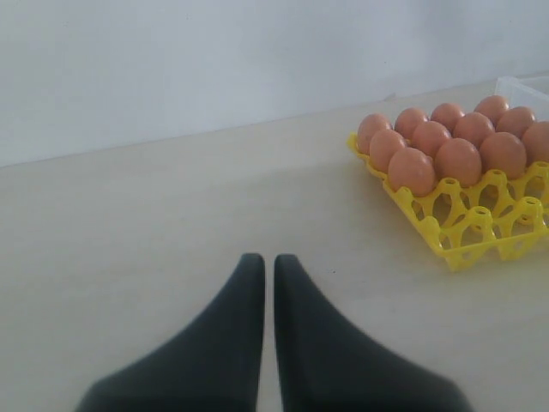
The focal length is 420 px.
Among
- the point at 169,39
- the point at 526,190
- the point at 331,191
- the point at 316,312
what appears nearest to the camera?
the point at 316,312

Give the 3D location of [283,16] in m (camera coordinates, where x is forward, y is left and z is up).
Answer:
(0.502, -0.013, 0.201)

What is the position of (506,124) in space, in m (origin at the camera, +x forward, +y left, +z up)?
(0.377, -0.207, 0.055)

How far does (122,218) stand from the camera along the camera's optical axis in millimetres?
380

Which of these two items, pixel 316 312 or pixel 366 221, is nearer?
pixel 316 312

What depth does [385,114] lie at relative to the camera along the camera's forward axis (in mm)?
556

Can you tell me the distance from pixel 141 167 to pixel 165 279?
0.649 feet

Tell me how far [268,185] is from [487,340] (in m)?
0.23

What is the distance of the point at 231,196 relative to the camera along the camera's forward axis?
39.7 centimetres

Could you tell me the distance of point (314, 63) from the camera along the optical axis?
0.54 m

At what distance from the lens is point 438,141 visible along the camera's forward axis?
1.165ft

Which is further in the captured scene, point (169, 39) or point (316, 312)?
point (169, 39)

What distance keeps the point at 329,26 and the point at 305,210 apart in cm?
27.4

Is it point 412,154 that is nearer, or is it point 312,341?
point 312,341

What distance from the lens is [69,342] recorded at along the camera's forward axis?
0.26 m

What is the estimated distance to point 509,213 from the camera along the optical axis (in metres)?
0.30

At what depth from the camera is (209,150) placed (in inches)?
19.44

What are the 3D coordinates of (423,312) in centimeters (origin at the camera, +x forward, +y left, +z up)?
(25.8, -9.1, -7.6)

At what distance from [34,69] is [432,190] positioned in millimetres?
422

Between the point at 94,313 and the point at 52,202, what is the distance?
0.18m

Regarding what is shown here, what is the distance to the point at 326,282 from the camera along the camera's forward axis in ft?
0.94

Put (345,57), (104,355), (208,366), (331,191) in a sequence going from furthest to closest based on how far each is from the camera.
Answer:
(345,57) > (331,191) > (104,355) > (208,366)

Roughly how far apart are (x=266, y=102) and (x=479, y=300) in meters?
0.37
